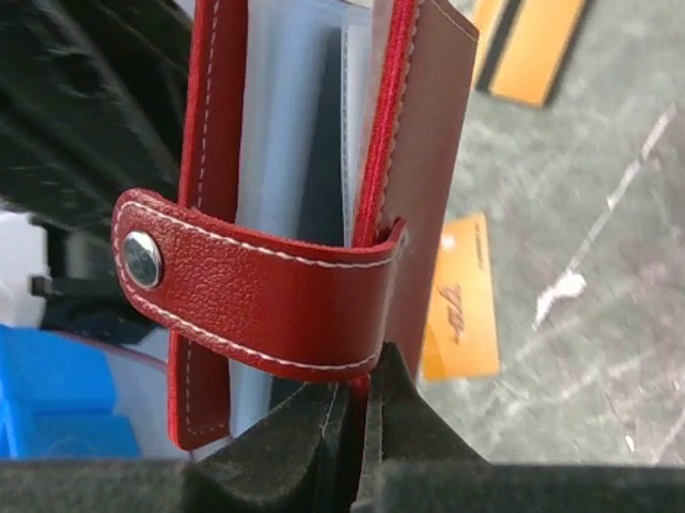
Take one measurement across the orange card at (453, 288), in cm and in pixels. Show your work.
True size ≈ 8.5 cm
Edge pixels: (448, 224), (461, 377)
Apparent size = √((461 - 448)² + (377 - 224)²) = 154 px
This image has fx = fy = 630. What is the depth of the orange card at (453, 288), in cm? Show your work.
Distance from the camera = focal length × true size / apparent size = 630 × 8.5 / 154 = 34.8 cm
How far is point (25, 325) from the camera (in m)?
0.40
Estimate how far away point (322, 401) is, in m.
0.10
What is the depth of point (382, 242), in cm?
10.8
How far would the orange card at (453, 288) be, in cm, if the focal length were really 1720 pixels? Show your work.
Distance from the camera = focal length × true size / apparent size = 1720 × 8.5 / 154 = 94.9 cm
